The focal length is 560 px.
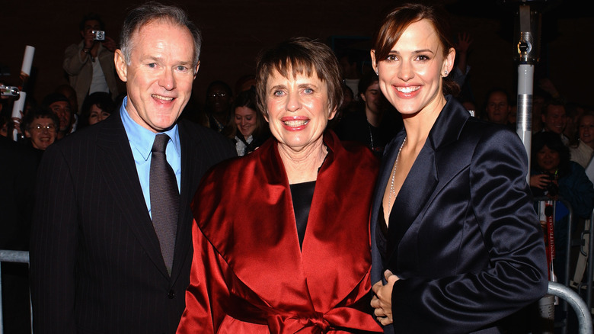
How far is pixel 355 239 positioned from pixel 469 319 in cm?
59

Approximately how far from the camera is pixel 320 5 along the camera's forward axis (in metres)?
8.74

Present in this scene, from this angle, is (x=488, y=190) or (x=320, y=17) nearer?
(x=488, y=190)

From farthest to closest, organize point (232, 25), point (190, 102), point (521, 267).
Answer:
point (232, 25) > point (190, 102) > point (521, 267)

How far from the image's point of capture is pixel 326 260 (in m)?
2.12

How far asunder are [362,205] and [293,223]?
0.28 m

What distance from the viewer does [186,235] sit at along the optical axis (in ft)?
7.22

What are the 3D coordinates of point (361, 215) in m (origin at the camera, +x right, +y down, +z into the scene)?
(0.25, 0.19, 2.20)

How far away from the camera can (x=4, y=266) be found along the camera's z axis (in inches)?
138

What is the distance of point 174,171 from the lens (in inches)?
89.4

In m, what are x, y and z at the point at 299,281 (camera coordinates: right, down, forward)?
(0.01, 0.43, 2.09)

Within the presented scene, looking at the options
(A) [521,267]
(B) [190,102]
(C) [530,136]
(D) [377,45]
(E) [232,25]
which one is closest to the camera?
(A) [521,267]

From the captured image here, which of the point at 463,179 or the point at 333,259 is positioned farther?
the point at 333,259

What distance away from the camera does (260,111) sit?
8.02ft

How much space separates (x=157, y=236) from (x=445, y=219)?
3.48ft

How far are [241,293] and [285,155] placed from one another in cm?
61

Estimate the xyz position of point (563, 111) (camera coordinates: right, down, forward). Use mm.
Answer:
(2970, -616, 6207)

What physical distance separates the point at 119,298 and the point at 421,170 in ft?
3.92

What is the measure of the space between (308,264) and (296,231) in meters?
0.14

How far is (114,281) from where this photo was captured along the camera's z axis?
2074 mm

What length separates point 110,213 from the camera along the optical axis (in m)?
2.07

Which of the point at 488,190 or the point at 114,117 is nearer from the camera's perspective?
the point at 488,190

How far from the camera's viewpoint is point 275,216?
222cm
